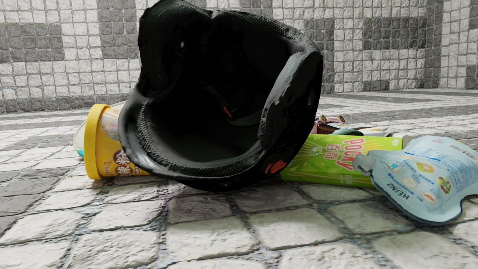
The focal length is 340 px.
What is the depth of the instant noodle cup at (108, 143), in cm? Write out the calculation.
Edges: (100, 104), (100, 179)
Real size ≈ 11.9 cm
Size in pixels = 179 − 104 = 75 px
Distance = focal length × real size ÷ size in pixels = 340 × 11.9 ÷ 75 = 53.9 cm
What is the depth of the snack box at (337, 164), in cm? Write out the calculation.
Edges: (280, 174), (409, 138)
Real size ≈ 18.8 cm
Size in pixels = √((409 − 280)² + (174 − 138)²) = 134 px
Distance = focal length × real size ÷ size in pixels = 340 × 18.8 ÷ 134 = 47.7 cm
